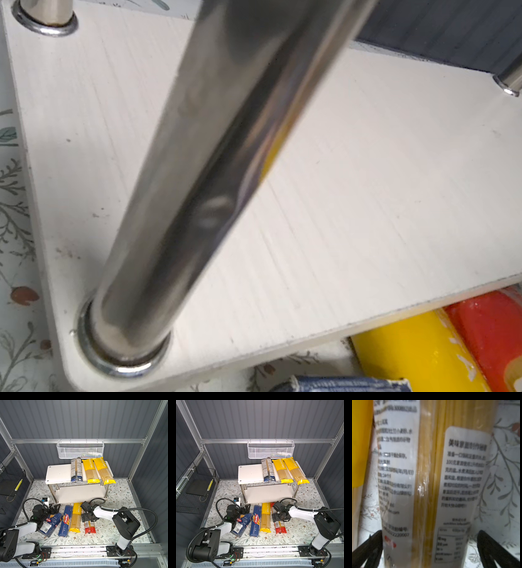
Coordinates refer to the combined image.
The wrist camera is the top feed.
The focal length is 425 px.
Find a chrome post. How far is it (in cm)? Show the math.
Position in the image: (193, 163)
Edges: (187, 46), (300, 116)
Span in the image = sqrt((300 - 187)**2 + (116 - 46)**2) = 133 px
Physical span ~ 2.1 cm
Depth = focal length * physical span / span in the image = 425 * 2.1 / 133 = 6.7 cm
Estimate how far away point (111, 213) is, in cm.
16.0
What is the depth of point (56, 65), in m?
0.197
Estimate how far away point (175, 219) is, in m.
0.082
